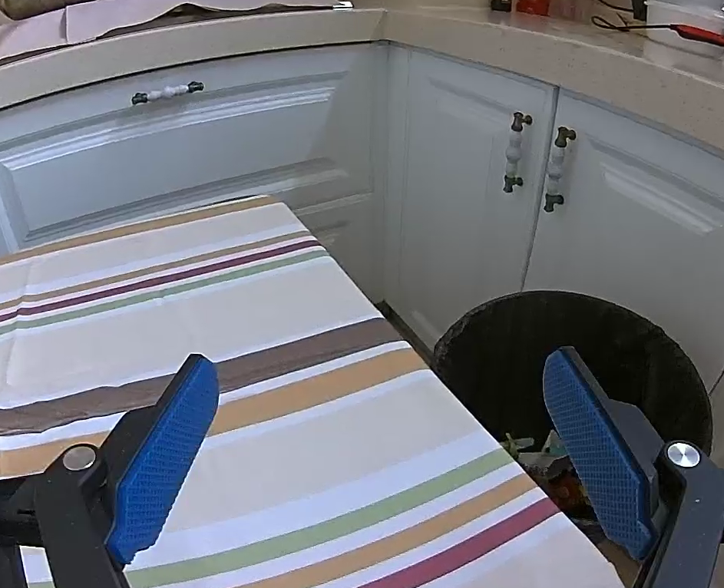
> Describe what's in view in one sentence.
An open gripper is over a table with a striped cloth, next to a dark round bin with some trash in it, with white kitchen cabinets and a beige countertop behind.
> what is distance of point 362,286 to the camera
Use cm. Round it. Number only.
111
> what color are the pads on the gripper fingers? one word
Blue
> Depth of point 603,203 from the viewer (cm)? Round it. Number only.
52
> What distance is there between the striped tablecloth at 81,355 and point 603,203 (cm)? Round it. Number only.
57
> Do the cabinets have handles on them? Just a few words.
Yes, they do.
